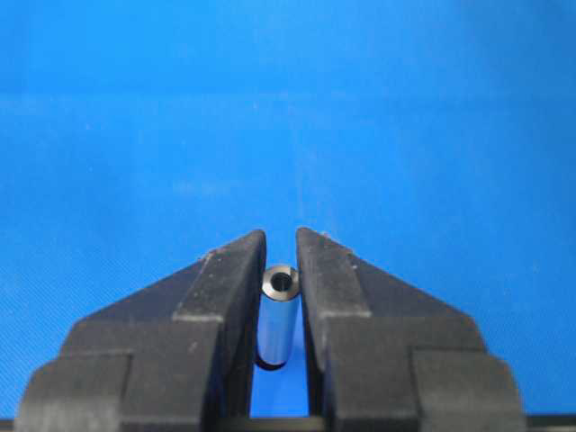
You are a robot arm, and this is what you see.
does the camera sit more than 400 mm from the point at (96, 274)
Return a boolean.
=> false
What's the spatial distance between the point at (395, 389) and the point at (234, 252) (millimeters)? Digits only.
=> 62
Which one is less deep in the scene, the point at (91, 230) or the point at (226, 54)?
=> point at (91, 230)
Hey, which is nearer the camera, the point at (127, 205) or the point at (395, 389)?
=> point at (395, 389)
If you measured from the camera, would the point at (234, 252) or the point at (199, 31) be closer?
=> point at (234, 252)
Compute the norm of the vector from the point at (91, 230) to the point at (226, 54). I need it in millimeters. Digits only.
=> 142
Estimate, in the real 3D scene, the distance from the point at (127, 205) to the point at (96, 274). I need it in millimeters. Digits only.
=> 39
